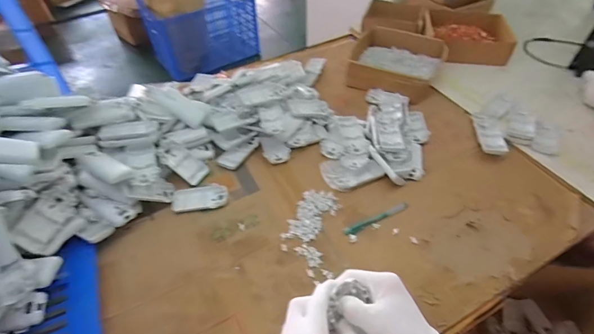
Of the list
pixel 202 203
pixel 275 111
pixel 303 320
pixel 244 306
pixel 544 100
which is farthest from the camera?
pixel 544 100

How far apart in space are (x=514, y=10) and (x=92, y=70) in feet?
7.12

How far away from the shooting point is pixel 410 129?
681 mm

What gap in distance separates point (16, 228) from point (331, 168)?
490 millimetres

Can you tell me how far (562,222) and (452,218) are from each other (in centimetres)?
18.4

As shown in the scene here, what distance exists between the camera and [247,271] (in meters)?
0.52

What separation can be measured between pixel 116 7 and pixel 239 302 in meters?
2.12

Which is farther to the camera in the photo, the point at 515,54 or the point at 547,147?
the point at 515,54

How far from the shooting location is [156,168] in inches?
22.46

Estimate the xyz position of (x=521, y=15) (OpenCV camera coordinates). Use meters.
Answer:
(0.750, -0.507, 1.108)

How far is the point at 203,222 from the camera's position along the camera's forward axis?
1.876 feet

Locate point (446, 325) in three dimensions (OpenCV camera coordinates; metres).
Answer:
(0.210, 0.222, 0.464)

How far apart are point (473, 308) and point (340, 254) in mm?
203

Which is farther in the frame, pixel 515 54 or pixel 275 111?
pixel 515 54

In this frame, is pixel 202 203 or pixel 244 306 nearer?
pixel 244 306

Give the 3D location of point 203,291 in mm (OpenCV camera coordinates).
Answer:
(-139, 186, 494)

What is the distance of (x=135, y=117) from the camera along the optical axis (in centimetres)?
62.4

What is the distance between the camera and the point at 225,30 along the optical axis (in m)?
2.06

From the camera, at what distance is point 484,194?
0.59 m

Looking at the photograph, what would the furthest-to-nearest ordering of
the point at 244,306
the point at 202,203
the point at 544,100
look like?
the point at 544,100
the point at 202,203
the point at 244,306

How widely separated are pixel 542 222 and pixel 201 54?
187.2 centimetres

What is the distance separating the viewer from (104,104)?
0.59 metres

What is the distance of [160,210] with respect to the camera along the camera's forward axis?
0.59 meters
